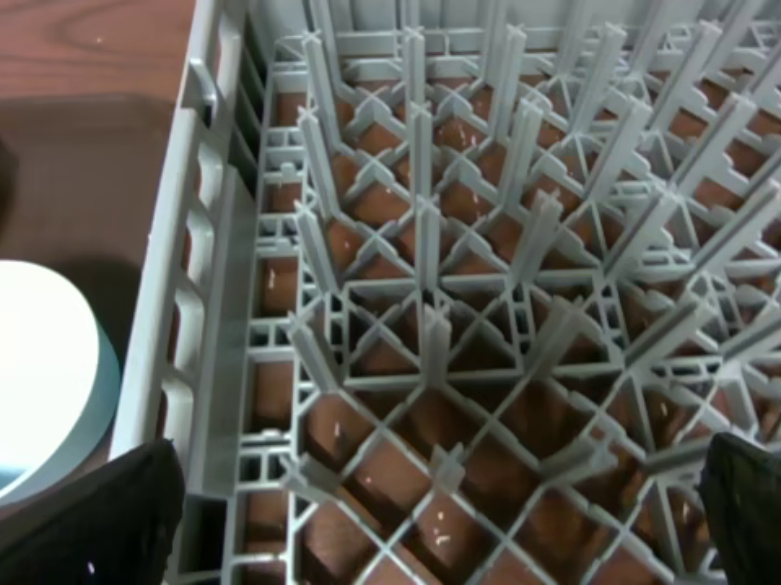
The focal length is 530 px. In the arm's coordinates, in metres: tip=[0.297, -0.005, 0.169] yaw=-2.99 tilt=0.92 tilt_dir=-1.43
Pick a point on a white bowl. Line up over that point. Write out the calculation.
White bowl: at (15, 351)
Going straight down, the gripper lands at: (428, 537)
Gap right in the picture ≈ -0.220 m
Gap up in the picture ≈ 0.085 m
Picture right, in the arm's axes = (cos(yaw), sin(yaw)) = (cos(-2.99), sin(-2.99)) = (-0.989, -0.151)
Picture up, in the arm's axes = (-sin(yaw), cos(yaw)) = (0.151, -0.989)
Move = gap right × picture right + gap up × picture up = -0.220 × (-0.989, -0.151) + 0.085 × (0.151, -0.989) = (0.230, -0.051) m
Target = tip + move = (0.297, -0.005) + (0.230, -0.051) = (0.527, -0.056) m
Distance to move = √(0.230² + (-0.051)²) = 0.236 m
Lined up before moving (within 0.02 m)? 0.236 ≥ 0.02, so no
